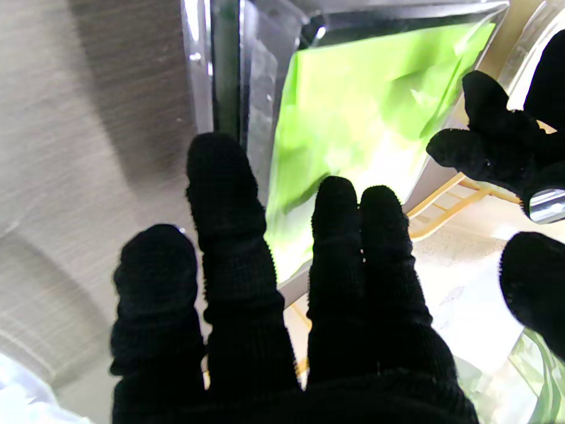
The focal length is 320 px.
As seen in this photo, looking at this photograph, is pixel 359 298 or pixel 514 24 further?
pixel 514 24

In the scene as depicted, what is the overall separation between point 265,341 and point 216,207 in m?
0.04

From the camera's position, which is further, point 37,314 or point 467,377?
point 467,377

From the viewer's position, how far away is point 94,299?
17.2cm

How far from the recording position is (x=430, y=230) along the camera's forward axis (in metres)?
0.41

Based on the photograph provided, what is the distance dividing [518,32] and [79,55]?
23.6 centimetres

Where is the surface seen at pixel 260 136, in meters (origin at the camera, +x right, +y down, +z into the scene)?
(-0.007, -0.024, 0.104)

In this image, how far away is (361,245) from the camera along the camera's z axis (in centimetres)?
12.9

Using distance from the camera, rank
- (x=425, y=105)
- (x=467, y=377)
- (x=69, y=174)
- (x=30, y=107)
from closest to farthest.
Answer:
(x=30, y=107), (x=69, y=174), (x=425, y=105), (x=467, y=377)

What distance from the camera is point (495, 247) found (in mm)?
379

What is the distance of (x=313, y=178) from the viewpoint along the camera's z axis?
13.0 cm

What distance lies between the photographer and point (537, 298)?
0.07 m

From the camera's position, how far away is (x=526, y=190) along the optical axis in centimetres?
12.5

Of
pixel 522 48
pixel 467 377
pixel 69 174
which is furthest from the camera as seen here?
pixel 467 377

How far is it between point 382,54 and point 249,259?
8.1 cm

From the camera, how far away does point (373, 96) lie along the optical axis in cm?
11.9

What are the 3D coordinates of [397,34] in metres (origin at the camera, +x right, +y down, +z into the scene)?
(0.039, -0.060, 0.104)

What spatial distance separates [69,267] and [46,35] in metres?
0.10

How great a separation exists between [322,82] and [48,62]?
78 millimetres

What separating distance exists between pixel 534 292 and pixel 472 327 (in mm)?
308

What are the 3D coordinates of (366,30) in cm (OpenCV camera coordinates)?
(2.6, -5.5, 9.4)

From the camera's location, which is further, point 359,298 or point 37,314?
point 37,314

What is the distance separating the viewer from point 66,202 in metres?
0.13
